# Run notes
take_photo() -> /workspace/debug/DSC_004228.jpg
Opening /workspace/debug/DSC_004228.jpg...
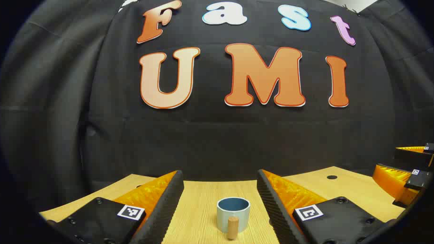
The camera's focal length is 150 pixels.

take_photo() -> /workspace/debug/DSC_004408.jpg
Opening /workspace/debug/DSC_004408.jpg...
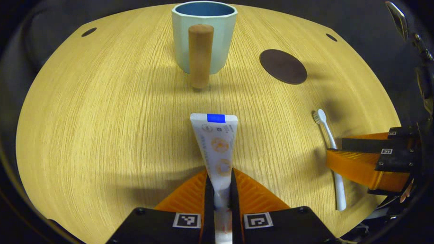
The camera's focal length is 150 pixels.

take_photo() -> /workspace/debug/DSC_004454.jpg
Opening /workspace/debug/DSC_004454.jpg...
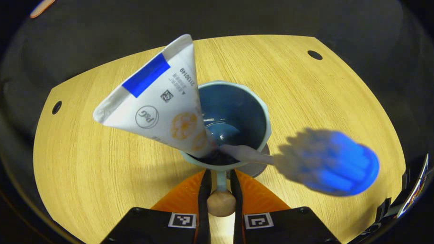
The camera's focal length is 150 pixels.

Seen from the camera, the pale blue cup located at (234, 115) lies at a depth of 18.5 cm.
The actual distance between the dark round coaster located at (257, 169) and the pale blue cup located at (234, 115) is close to 9.6 cm.
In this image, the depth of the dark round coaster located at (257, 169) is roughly 20.1 cm.
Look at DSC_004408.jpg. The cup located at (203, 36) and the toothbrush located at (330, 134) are 20.2 cm apart.
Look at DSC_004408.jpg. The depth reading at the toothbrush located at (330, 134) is 16.4 cm.
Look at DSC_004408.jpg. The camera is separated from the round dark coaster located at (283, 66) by 21.9 cm.
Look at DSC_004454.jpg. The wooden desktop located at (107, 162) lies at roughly 22.9 cm from the camera.
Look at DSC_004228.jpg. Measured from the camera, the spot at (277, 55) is 60.6 cm away.
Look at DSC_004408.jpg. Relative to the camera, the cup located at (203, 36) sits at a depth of 10.5 cm.
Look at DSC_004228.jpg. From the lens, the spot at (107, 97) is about 64.0 cm away.
